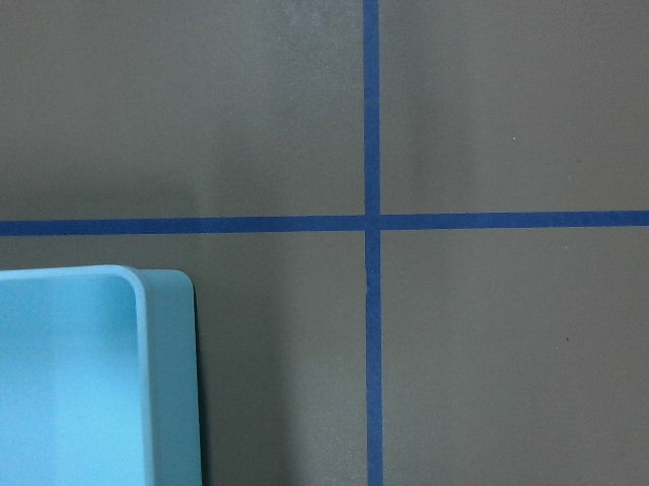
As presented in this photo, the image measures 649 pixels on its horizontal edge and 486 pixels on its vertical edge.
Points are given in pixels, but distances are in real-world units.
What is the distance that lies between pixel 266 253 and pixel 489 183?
15.4 cm

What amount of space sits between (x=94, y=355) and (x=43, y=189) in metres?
0.116

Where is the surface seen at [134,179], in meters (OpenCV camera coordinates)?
(-0.126, -0.041, 0.310)

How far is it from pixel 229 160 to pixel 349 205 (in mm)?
84

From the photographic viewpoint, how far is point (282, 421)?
1.024ft

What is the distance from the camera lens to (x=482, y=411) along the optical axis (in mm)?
310

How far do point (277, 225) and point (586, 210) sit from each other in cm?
20.4

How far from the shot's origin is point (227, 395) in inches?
12.28

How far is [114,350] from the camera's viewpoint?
0.308m

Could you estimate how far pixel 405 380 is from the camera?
311 mm

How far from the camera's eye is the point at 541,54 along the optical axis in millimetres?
305

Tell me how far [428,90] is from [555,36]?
90mm

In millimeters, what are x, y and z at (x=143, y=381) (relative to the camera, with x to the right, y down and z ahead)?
(-81, 62, 208)

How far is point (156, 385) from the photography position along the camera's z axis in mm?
219

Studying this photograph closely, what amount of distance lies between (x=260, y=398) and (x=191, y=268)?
98mm

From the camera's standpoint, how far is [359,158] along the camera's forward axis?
0.308 meters

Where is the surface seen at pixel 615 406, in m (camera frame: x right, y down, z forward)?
(0.193, 0.110, 0.310)

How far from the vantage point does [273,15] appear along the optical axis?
0.307 metres
